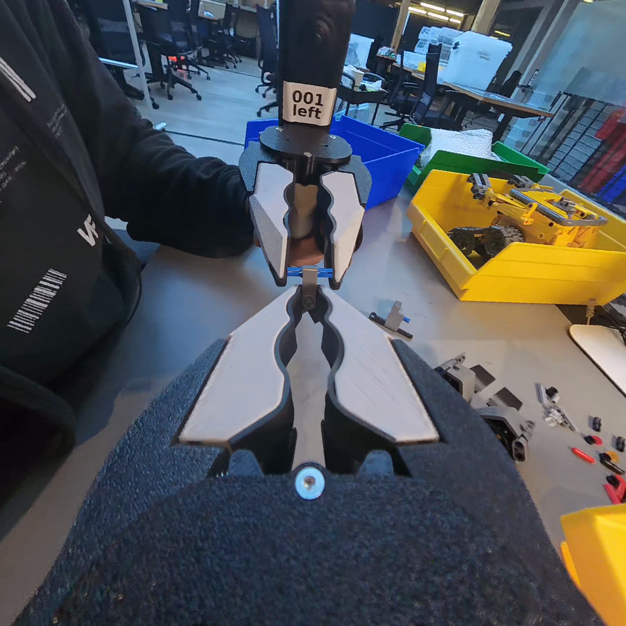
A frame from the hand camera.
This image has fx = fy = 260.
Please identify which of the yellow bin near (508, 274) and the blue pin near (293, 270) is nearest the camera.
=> The closer one is the blue pin.
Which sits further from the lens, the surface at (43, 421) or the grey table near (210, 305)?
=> Probably the grey table near (210, 305).
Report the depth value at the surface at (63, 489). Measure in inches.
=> 6.5 in from the camera.
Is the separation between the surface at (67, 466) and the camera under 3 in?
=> No.
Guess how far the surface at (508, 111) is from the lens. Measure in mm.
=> The surface at (508, 111) sits about 2581 mm away.
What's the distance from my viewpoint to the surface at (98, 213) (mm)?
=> Maybe 223 mm.
